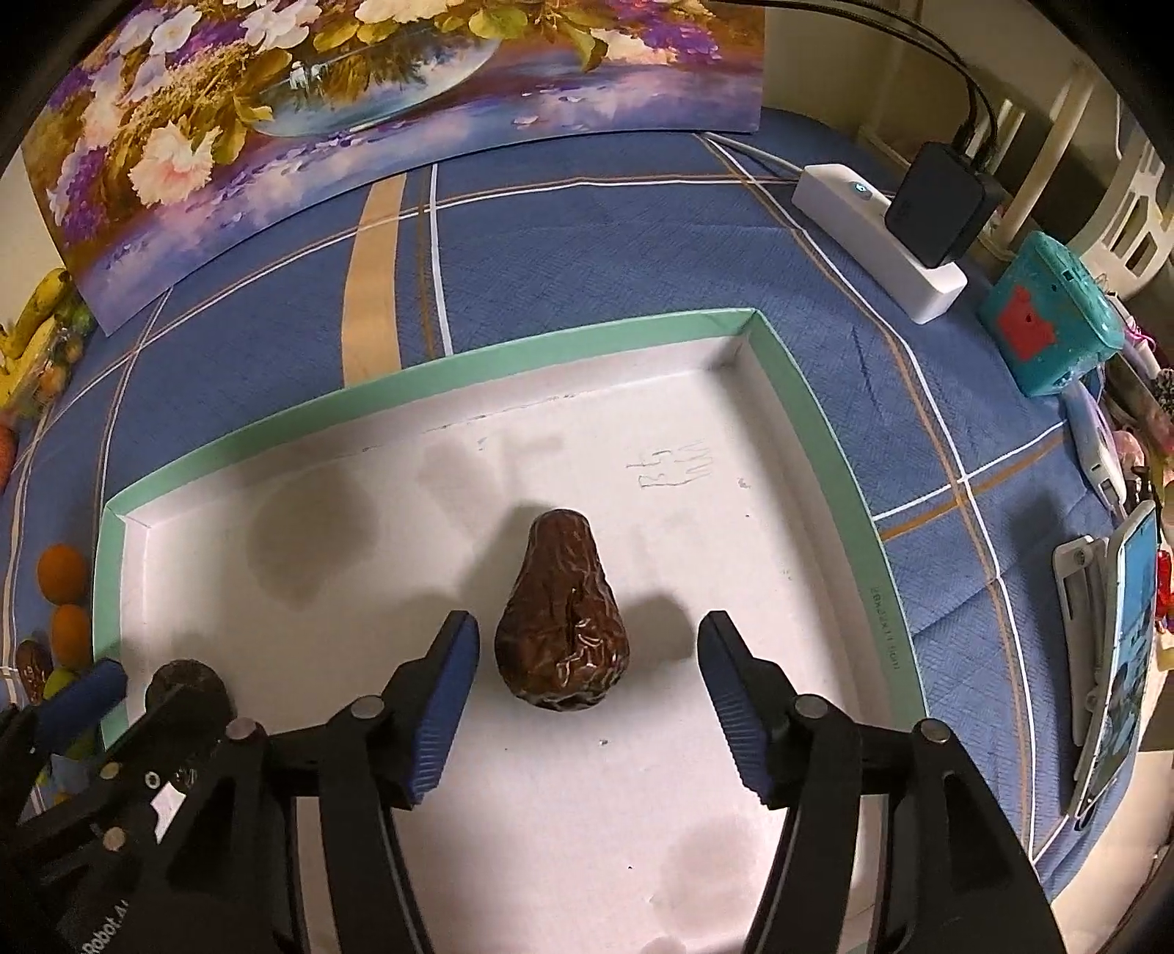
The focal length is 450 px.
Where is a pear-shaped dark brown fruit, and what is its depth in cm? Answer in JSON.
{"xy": [560, 643], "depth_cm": 10.0}
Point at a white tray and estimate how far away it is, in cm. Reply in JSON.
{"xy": [299, 555], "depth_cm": 13.8}
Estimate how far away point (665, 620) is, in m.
0.132
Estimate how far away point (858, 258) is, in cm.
19.6
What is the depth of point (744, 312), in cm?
13.9
